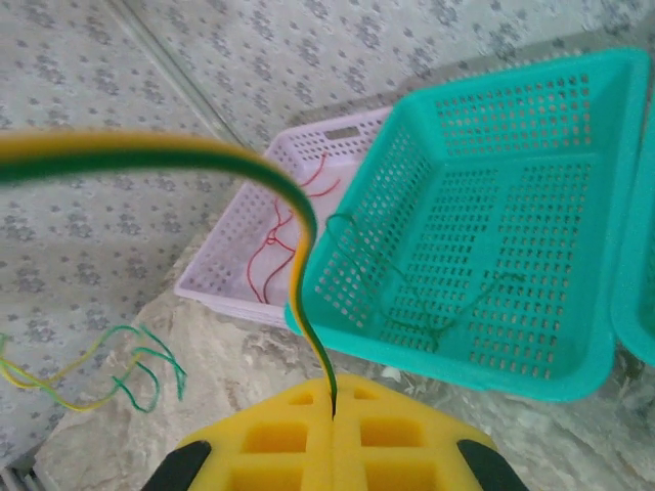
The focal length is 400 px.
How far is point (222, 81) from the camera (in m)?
0.794
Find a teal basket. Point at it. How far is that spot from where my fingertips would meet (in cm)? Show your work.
Where the fingertips would meet: pixel (333, 397), depth: about 9.3 cm
Teal basket: pixel (463, 270), depth: about 43.5 cm
Forward = object depth - fingertip depth = 43.5 - 9.3 = 34.2 cm
Right of the fingertips: about 14.5 cm
Down from the fingertips: about -0.9 cm
Total distance = sqrt(forward^2 + right^2 + down^2) = sqrt(34.2^2 + 14.5^2 + (-0.9)^2) = 37.2 cm
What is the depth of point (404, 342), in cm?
41.7
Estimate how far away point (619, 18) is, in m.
0.425
